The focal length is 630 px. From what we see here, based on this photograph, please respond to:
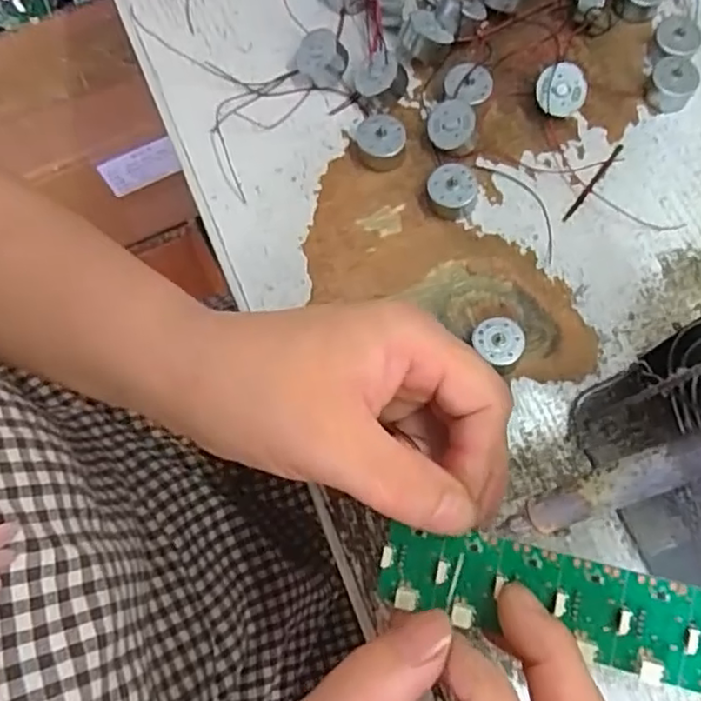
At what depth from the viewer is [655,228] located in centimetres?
29.5

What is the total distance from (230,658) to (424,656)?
22.5cm

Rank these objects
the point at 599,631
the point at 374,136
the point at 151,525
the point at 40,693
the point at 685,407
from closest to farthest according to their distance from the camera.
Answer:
1. the point at 599,631
2. the point at 40,693
3. the point at 685,407
4. the point at 374,136
5. the point at 151,525

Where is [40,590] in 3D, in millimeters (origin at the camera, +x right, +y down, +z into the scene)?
(-107, 84, 229)

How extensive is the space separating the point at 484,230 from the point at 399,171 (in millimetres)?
52

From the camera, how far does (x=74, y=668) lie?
0.226 m

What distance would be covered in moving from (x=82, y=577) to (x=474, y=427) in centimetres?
15.7

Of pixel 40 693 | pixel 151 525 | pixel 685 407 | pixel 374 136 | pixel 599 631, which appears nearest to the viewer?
pixel 599 631

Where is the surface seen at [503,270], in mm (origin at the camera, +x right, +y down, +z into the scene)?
(74, -38, 296)

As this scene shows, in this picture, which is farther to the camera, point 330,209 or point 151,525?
point 151,525

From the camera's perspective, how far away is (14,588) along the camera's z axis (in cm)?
22.3

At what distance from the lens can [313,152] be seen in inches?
12.55

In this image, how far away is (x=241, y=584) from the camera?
397mm

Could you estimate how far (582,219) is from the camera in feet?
0.981

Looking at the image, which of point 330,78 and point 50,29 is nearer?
point 330,78

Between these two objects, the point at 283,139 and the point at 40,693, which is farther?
the point at 283,139

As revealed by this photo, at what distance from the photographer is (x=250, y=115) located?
0.324m

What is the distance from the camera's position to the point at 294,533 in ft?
1.566

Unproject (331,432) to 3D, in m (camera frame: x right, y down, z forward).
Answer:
(-0.005, 0.024, 0.182)

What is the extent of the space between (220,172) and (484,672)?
250mm

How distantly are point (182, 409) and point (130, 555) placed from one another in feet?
0.385

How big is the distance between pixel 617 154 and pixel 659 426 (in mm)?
138

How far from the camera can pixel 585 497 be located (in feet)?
0.559
